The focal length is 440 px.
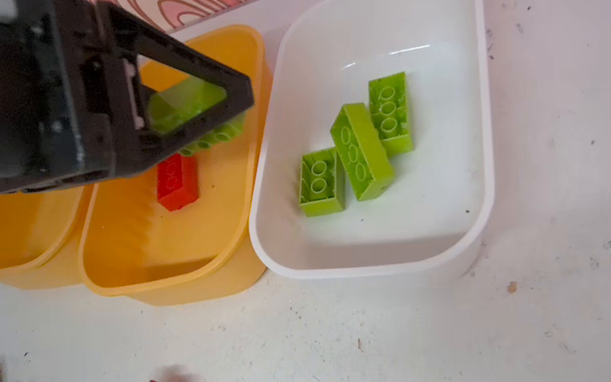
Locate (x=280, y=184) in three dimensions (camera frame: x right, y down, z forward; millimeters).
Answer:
(-19, -2, 347)

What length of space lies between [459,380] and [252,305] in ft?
0.56

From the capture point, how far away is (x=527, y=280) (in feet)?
0.91

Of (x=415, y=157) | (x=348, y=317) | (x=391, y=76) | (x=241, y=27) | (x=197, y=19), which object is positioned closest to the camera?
(x=348, y=317)

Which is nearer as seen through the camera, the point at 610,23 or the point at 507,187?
the point at 507,187

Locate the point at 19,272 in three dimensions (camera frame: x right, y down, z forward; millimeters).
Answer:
(-252, 70, 394)

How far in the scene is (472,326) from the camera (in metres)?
0.28

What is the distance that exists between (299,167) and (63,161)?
0.22 m

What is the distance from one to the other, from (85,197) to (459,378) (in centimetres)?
34.8

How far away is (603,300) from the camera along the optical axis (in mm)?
253

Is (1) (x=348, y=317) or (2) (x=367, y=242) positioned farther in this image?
(2) (x=367, y=242)

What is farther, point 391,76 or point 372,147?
point 391,76

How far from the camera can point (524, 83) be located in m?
0.35

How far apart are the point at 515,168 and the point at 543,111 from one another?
51 mm

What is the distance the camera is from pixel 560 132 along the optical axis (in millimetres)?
322

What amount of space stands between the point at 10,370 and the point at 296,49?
0.40 metres

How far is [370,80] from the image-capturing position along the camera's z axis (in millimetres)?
419

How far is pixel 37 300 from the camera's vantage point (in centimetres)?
46.6

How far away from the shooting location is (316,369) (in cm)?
30.3

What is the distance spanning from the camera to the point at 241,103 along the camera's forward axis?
24.2cm

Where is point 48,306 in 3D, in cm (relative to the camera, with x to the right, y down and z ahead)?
(-26.5, 11.5, 45.5)

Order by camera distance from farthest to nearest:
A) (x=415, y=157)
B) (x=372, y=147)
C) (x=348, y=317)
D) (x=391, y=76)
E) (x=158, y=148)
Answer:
(x=391, y=76) → (x=415, y=157) → (x=372, y=147) → (x=348, y=317) → (x=158, y=148)

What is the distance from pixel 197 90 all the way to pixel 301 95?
0.586ft
